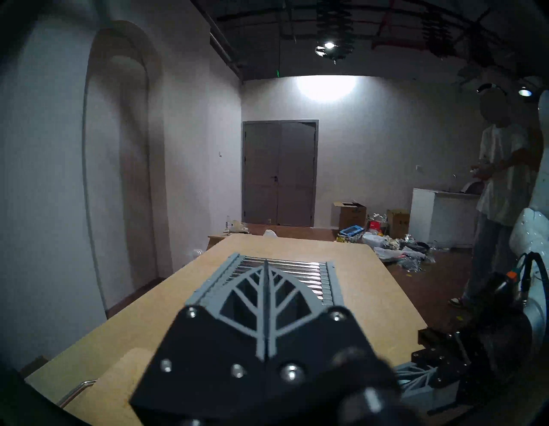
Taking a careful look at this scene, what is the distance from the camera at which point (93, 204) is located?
1345mm

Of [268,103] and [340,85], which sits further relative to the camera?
[268,103]

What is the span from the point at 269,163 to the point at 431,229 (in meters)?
3.16

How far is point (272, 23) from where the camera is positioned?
406.2 centimetres

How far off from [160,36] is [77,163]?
1.37m

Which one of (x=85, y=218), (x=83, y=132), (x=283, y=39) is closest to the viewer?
(x=85, y=218)

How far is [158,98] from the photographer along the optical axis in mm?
1746

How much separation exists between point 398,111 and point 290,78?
7.297 ft

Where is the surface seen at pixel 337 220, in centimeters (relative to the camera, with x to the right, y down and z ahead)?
(135.1, 18.0, 404.4)

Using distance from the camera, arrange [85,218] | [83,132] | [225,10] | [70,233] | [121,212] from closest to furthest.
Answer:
1. [70,233]
2. [85,218]
3. [83,132]
4. [121,212]
5. [225,10]

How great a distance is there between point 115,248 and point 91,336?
1.57m

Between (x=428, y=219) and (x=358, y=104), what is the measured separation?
2.45 meters

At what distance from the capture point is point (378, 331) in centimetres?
34.6

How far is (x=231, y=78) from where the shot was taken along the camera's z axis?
12.302 ft

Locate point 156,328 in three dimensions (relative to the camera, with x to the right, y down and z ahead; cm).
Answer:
(-20.1, 20.9, 34.1)

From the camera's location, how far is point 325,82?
3881 millimetres

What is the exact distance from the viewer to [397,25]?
361.8 centimetres

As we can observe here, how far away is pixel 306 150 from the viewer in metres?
4.14

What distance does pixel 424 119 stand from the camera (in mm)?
3530

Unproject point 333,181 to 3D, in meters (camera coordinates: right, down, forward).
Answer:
(1.282, -0.600, 4.105)

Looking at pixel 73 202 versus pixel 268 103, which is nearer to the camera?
pixel 73 202

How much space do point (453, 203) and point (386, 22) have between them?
410.7 cm

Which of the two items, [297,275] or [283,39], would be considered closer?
[297,275]
